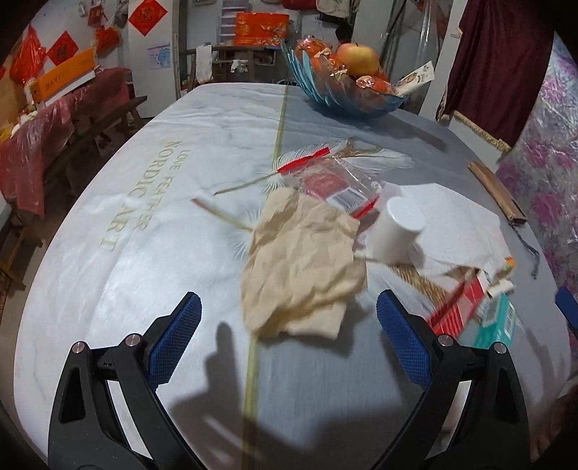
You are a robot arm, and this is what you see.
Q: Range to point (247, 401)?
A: About 0.101m.
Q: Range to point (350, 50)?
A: About 0.292m.
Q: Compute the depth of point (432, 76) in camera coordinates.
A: About 0.261m.
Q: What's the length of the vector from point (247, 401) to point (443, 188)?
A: About 0.274m.
